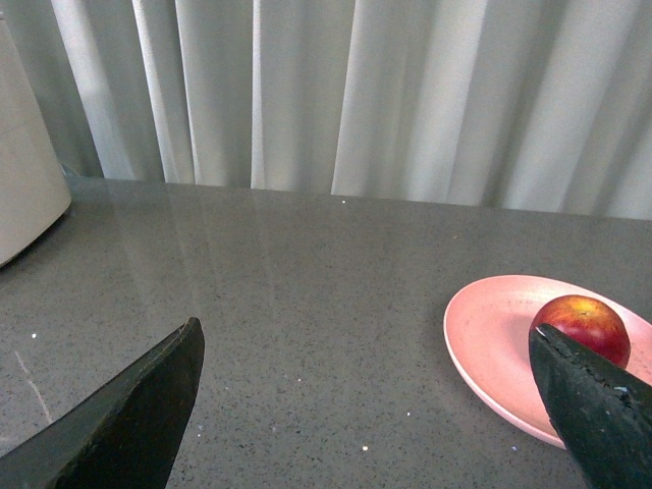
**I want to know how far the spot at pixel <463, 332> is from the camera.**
around 17.0in

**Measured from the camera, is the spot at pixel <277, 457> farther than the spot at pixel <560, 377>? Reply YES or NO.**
YES

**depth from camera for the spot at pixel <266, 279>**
around 20.7in

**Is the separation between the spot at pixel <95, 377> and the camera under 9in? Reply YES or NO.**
NO

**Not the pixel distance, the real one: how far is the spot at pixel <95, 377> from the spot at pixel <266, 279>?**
around 8.6in

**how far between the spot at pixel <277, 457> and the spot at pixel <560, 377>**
around 11.2in

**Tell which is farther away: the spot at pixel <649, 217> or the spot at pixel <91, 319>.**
the spot at pixel <649, 217>

